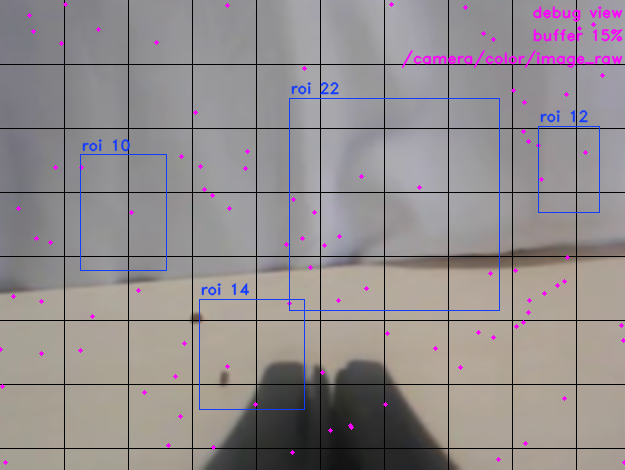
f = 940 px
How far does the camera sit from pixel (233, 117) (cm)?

It's about 58.6 cm away.

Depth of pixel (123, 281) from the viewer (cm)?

It's about 62.5 cm away.

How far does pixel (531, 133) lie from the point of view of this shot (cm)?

About 61.0 cm.

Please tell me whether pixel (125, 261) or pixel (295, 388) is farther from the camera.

I think pixel (125, 261).

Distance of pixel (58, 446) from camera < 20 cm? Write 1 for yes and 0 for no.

0

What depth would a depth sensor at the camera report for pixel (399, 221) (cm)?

That's 62.5 cm.

